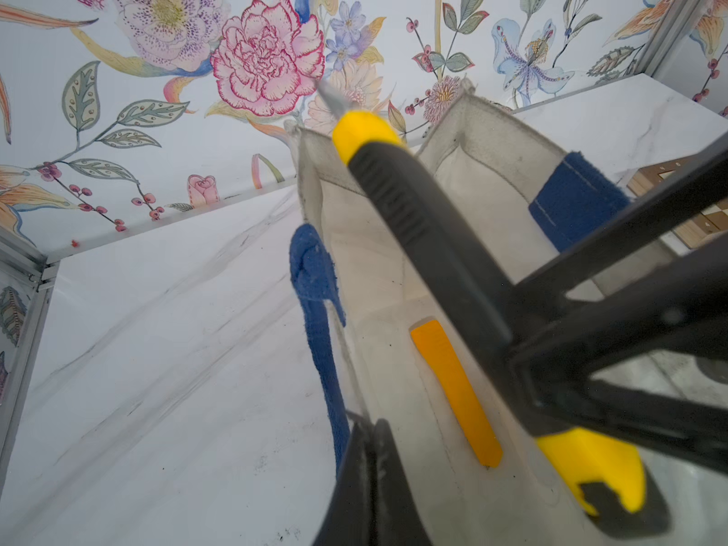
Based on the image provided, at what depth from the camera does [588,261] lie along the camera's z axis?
8.3 centimetres

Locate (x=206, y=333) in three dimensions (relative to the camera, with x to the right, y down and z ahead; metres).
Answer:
(-0.192, 0.069, 0.384)

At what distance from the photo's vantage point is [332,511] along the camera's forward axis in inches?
2.52

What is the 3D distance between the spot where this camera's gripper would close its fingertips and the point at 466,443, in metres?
0.213

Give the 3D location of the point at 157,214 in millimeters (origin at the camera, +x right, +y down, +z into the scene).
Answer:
(-341, -92, 517)

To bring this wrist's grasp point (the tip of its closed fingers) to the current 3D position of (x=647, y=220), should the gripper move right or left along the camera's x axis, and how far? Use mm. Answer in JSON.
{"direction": "right", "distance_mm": 68}

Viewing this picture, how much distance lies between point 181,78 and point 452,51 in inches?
16.03

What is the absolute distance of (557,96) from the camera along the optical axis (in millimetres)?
624

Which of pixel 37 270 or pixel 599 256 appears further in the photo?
pixel 37 270

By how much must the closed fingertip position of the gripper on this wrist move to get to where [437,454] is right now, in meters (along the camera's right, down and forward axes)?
(0.061, 0.098, 0.170)

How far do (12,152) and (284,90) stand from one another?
34.5 centimetres

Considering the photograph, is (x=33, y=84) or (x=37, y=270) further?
(x=37, y=270)

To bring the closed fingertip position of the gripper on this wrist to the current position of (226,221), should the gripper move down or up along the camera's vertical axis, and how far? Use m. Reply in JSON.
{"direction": "up", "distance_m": 0.123}

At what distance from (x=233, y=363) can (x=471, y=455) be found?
0.266 metres

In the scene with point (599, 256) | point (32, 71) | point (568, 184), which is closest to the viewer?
point (599, 256)

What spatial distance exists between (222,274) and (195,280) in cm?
3.7

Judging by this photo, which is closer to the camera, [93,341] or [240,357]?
[240,357]

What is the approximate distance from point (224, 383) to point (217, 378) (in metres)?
0.011

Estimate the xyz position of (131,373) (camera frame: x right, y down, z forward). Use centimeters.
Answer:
(-26.9, 10.8, 36.6)

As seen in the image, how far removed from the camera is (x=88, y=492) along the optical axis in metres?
0.307

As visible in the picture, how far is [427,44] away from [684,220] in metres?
0.516

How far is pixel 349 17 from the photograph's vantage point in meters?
0.411

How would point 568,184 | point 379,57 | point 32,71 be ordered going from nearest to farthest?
point 568,184
point 32,71
point 379,57

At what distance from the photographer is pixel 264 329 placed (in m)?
0.379

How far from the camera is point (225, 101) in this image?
16.99 inches

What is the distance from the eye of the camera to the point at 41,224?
46.6 centimetres

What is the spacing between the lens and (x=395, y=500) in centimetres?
6.6
